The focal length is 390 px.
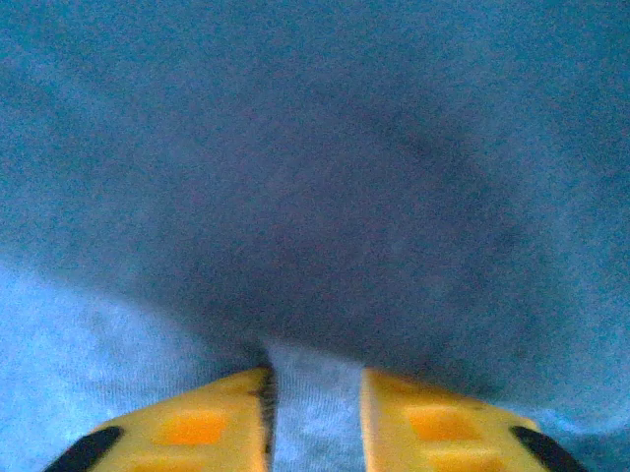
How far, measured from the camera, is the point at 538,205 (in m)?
0.07

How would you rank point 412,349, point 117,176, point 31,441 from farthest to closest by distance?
point 31,441 > point 412,349 > point 117,176

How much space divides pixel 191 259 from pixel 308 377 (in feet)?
0.14

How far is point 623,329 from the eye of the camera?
86 mm

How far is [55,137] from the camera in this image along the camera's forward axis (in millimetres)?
61

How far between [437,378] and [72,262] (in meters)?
0.08

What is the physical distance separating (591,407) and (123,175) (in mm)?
122

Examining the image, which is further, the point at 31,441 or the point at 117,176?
the point at 31,441

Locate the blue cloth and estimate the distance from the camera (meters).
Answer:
(315, 147), 0.062 meters

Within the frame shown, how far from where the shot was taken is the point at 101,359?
0.09 meters

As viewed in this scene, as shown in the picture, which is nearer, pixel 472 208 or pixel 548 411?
pixel 472 208

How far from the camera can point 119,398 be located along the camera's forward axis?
0.319 ft

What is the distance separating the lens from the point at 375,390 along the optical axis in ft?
0.25

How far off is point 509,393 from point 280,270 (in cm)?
6.8

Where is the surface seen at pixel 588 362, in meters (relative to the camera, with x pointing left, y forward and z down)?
(-0.065, 0.091, 0.029)

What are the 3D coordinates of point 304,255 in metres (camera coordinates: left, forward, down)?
(0.002, 0.073, 0.003)

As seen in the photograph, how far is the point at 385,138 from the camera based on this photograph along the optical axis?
6.1 centimetres

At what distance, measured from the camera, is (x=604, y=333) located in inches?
3.39
